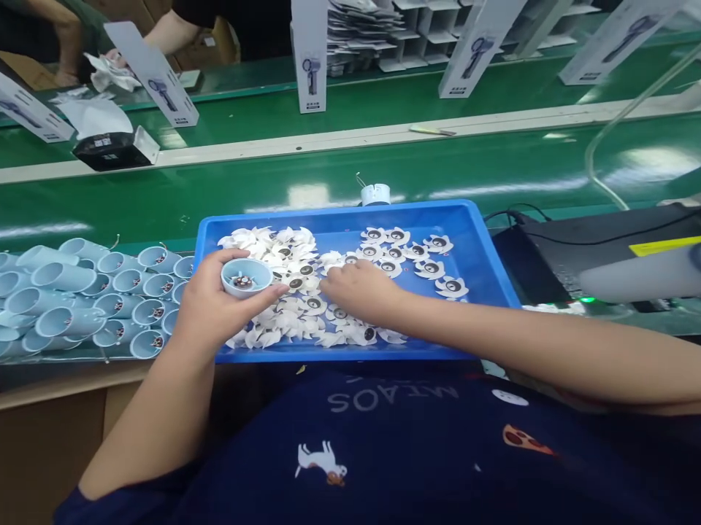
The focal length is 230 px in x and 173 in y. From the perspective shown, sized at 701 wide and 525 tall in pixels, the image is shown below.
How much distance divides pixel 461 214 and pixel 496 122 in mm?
445

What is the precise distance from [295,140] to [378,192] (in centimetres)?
33.8

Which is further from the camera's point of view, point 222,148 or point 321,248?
point 222,148

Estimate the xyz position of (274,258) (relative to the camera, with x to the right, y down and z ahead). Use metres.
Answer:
(-0.132, -0.009, 0.379)

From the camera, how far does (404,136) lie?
23.75 inches

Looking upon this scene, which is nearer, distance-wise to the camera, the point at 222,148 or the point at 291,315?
the point at 291,315

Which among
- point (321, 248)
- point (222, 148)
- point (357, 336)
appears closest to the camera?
point (357, 336)

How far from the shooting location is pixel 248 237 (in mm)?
364

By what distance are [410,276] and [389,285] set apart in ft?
0.527

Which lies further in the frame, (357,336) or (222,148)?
(222,148)

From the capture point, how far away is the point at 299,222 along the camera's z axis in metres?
0.404

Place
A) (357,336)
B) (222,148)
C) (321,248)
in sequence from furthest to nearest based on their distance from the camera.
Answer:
(222,148)
(321,248)
(357,336)

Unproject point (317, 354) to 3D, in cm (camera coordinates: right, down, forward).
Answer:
(-4.5, 16.3, 30.2)

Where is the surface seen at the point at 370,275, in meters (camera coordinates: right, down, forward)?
(0.022, 0.021, 0.287)

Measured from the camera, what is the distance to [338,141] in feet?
1.913

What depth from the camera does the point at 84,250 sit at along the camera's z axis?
0.336 m

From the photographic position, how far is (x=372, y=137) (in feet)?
1.951

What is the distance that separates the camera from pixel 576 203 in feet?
1.856

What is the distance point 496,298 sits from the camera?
1.207 ft

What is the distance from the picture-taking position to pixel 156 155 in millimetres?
527

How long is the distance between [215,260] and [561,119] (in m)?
0.888

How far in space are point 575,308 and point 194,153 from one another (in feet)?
3.104

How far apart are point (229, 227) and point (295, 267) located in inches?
6.13
